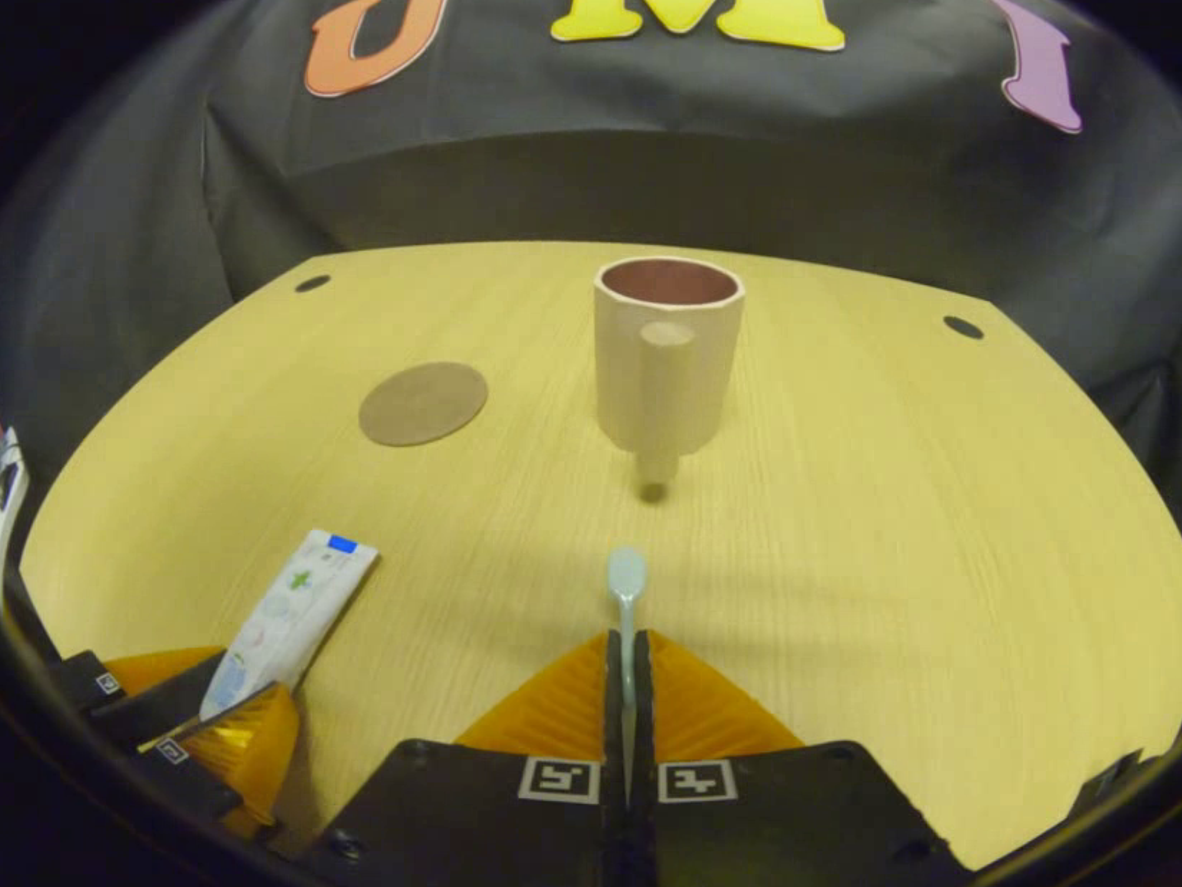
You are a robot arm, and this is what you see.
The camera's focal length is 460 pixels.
From the image, the width of the cup at x=665, y=363 is estimated at 7.4 cm.
The camera sees the cup at x=665, y=363 at a depth of 18.2 cm.
